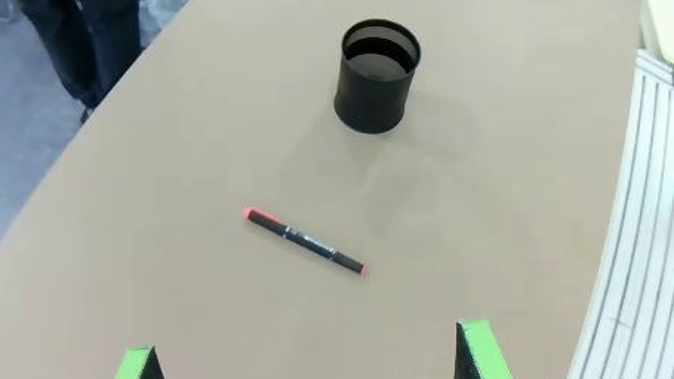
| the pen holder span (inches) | 5.0 |
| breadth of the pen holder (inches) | 2.9 |
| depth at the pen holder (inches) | 22.3 |
